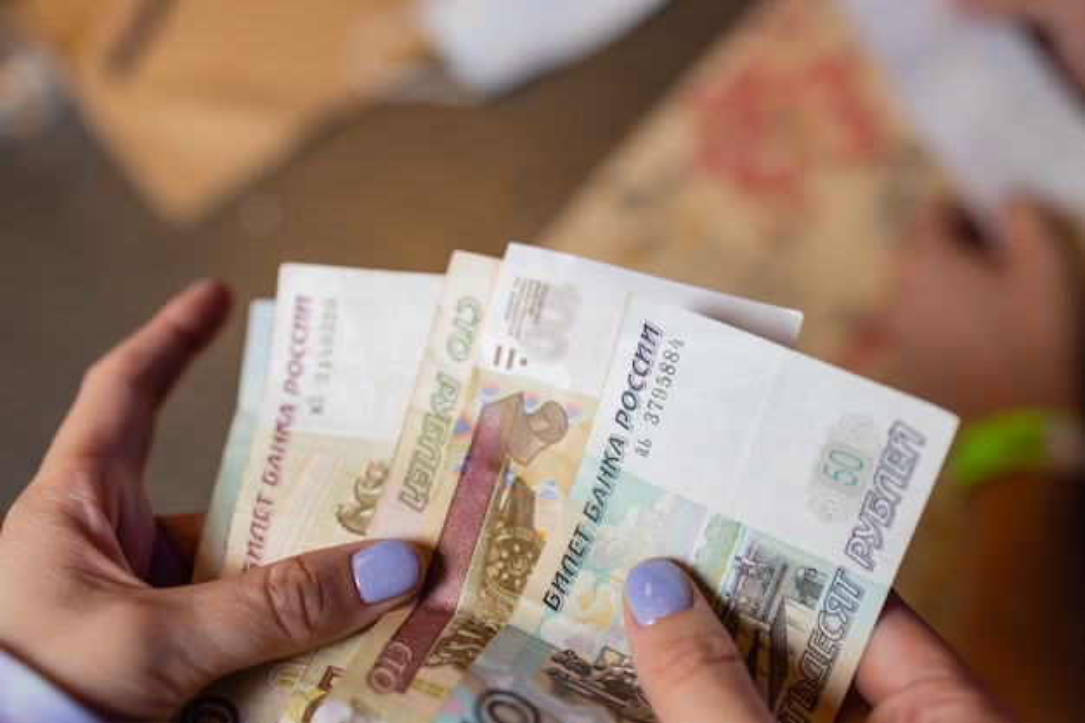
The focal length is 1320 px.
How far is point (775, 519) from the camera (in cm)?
23.4
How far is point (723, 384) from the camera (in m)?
0.231
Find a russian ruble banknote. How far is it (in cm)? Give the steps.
Position in the image: (238, 437)
Opposite edges: (203, 579), (269, 299)
Apparent size = sqrt((269 - 203)^2 + (579 - 299)^2) = 288 px
Real size: about 6.0 cm
Distance = focal length * real size / apparent size = 1320 * 6.0 / 288 = 27.5 cm
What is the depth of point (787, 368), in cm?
22.8
